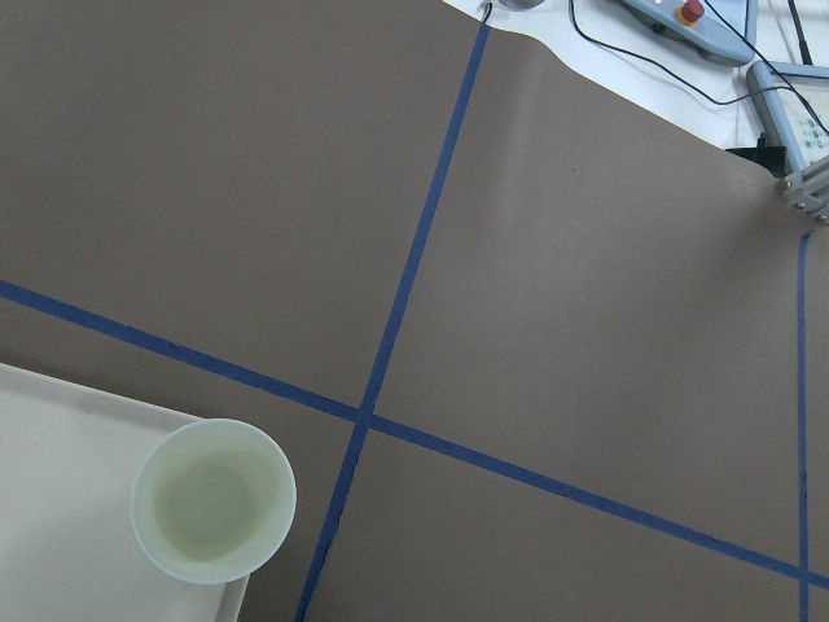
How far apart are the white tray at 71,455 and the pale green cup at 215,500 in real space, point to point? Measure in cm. Looks like 8.5 centimeters.
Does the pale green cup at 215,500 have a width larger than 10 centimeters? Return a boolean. False
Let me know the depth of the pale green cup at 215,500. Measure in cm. Approximately 36.2 centimeters.
